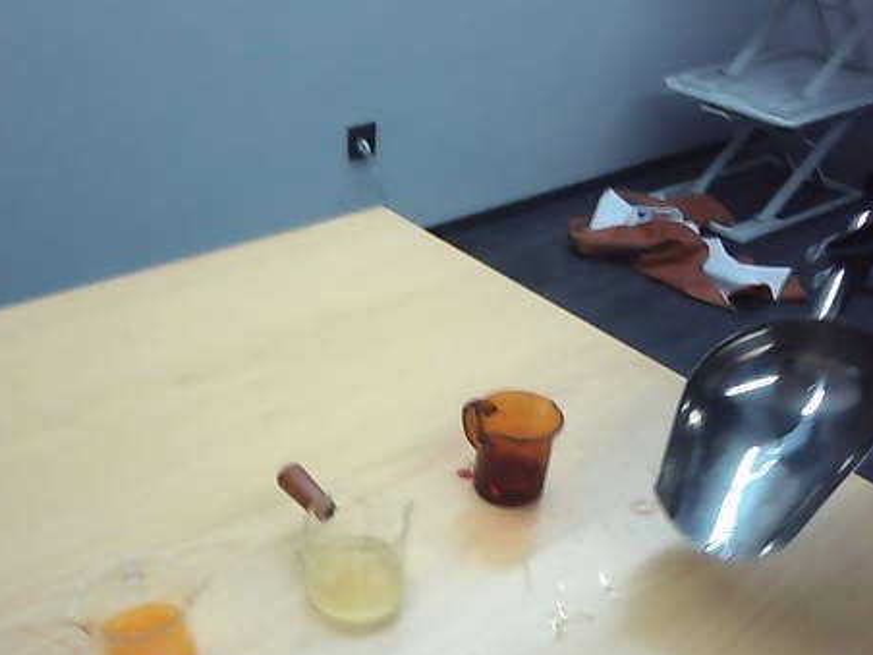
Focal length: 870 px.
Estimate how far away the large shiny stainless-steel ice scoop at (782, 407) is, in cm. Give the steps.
True size: about 14.9 cm
Opposite edges: (678, 528), (852, 328)
Apparent size = sqrt((852 - 678)^2 + (528 - 328)^2) = 265 px
Distance = focal length * true size / apparent size = 870 * 14.9 / 265 = 48.9 cm
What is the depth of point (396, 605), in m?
0.523
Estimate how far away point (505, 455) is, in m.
0.569
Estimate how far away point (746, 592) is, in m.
0.543
